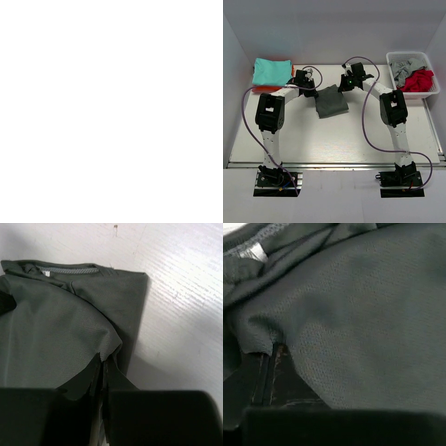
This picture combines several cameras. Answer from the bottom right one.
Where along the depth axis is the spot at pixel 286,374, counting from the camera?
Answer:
Approx. 106 millimetres.
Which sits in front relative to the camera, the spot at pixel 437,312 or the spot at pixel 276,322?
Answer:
The spot at pixel 276,322.
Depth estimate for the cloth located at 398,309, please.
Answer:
Approx. 178 millimetres.
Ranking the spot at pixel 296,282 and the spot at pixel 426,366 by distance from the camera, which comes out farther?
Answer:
The spot at pixel 426,366.
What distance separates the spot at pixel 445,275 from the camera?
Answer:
Approx. 184 millimetres.
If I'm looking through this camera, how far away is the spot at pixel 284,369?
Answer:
Approx. 111 millimetres.
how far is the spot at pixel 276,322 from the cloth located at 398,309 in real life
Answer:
Approx. 67 millimetres.
